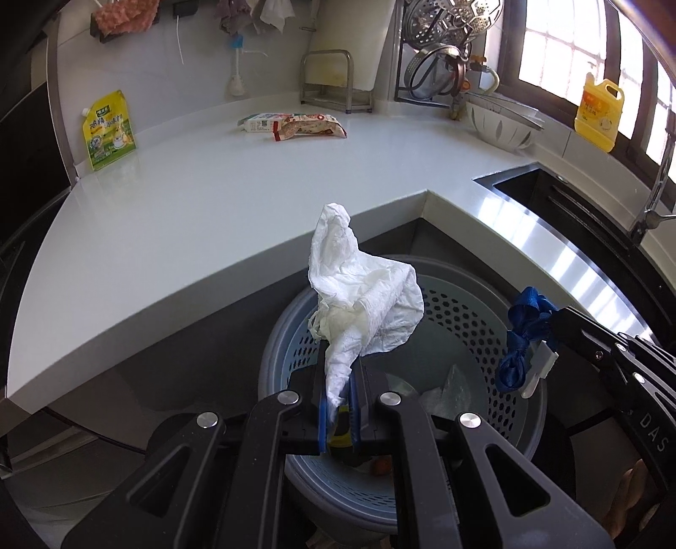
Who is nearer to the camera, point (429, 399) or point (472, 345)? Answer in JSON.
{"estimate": "point (472, 345)"}

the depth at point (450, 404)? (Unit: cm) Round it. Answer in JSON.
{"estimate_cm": 30}

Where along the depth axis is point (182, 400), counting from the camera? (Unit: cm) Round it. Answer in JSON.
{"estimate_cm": 21}

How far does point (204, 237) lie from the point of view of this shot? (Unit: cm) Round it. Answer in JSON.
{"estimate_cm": 18}

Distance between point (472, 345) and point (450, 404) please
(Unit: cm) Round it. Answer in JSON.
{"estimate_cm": 9}

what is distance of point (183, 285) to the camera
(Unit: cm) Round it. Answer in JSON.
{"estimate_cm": 15}

